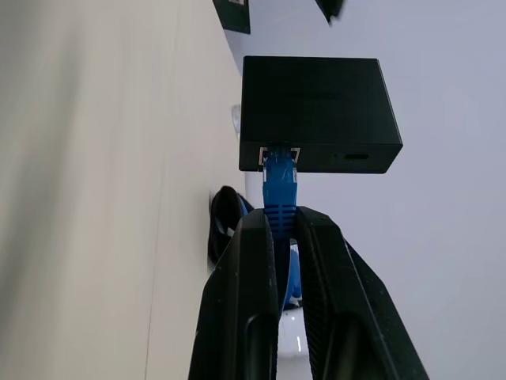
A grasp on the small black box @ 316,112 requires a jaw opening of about 5.4 cm.
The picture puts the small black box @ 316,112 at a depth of 10.9 cm.
